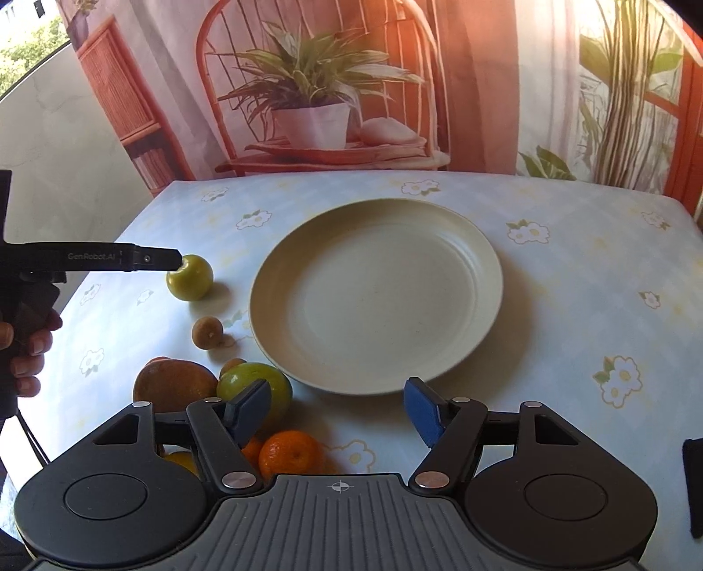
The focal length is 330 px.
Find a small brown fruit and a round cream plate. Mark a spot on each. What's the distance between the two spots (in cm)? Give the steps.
Small brown fruit: at (206, 334), depth ≈ 25.7 cm
Round cream plate: at (382, 292), depth ≈ 26.1 cm
Difference in the image plane ≈ 14.8 cm
Depth difference = 26.1 − 25.7 = 0.4 cm
Straight-line distance = √(difference in the image plane² + depth difference²) = √(14.8² + 0.4²) = 14.8 cm
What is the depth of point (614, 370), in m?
0.17
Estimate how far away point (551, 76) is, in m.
0.29
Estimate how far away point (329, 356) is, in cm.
23.5
